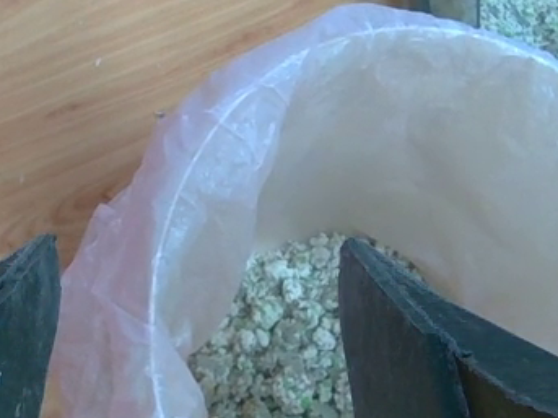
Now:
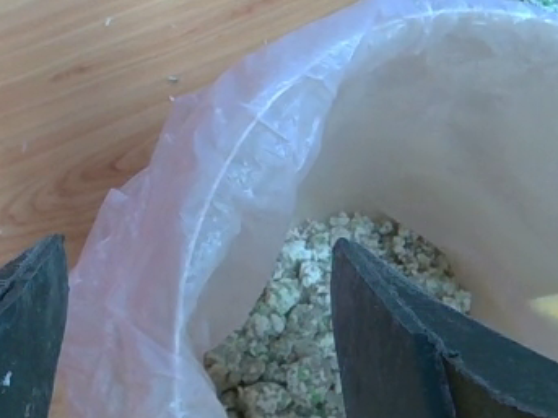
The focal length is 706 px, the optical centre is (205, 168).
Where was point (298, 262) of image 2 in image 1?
[281, 280]
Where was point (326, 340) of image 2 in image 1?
[309, 351]
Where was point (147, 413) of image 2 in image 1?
[127, 379]
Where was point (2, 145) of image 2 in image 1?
[0, 178]
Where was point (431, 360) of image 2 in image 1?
on the gripper
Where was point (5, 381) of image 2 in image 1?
on the gripper
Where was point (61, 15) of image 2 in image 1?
[54, 58]
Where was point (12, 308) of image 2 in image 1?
on the gripper
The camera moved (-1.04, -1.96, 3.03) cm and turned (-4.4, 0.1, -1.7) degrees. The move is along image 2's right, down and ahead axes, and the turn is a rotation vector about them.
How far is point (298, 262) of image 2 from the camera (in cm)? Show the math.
Match in image 1: (281, 280)
Lens distortion: small
Corrected for the turn = (281, 280) rotated by (4.4, -0.1, 1.7) degrees = (277, 227)
Shift in y = 227 - 262 = -35 px
Pixels from centre = 227 - 168 = 59 px
Depth = (focal length * move down - pixels from centre * move ahead) / shift = (706 * (-1.96) - 59 * 3.03) / (-35) = (-1383.76 - 178.77) / (-35) = -1562.53 / (-35) = 44.6 cm
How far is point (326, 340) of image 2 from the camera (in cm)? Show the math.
Match in image 1: (309, 351)
Lens distortion: small
Corrected for the turn = (309, 351) rotated by (4.4, -0.1, 1.7) degrees = (301, 297)
Shift in y = 297 - 340 = -43 px
Pixels from centre = 297 - 168 = 129 px
Depth = (focal length * move down - pixels from centre * move ahead) / shift = (706 * (-1.96) - 129 * 3.03) / (-43) = (-1383.76 - 390.87) / (-43) = -1774.63 / (-43) = 41.3 cm
